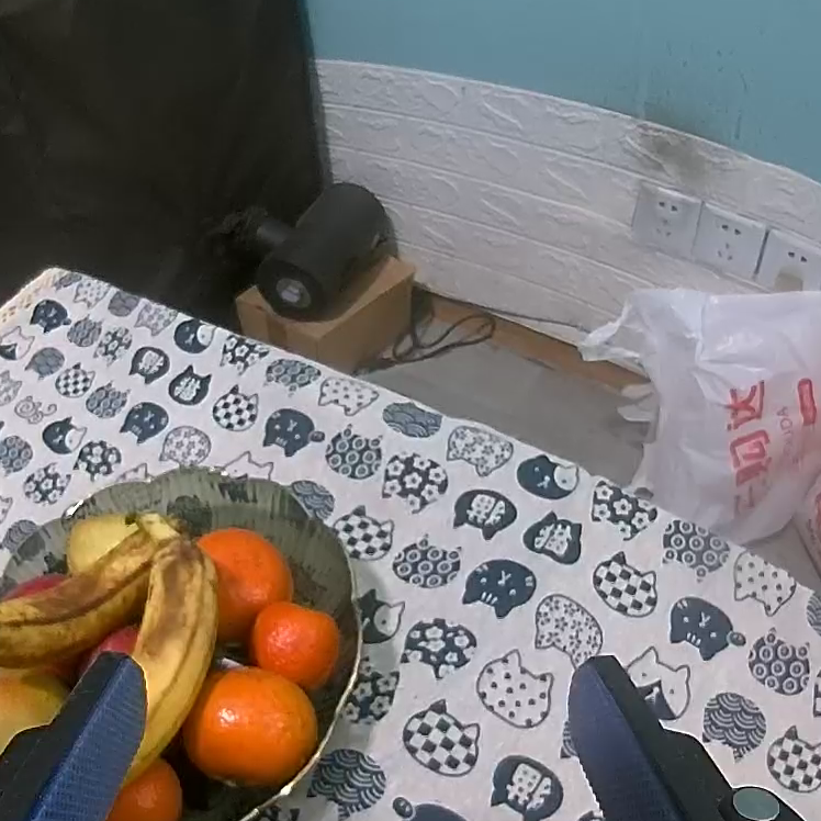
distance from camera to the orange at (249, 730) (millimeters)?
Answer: 281 mm
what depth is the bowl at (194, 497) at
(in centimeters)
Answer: 43.0 cm
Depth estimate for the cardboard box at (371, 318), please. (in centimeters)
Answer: 99.9 cm
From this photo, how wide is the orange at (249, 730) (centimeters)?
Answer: 5.6 cm
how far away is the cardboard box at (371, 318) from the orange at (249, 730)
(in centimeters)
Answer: 80.8 cm
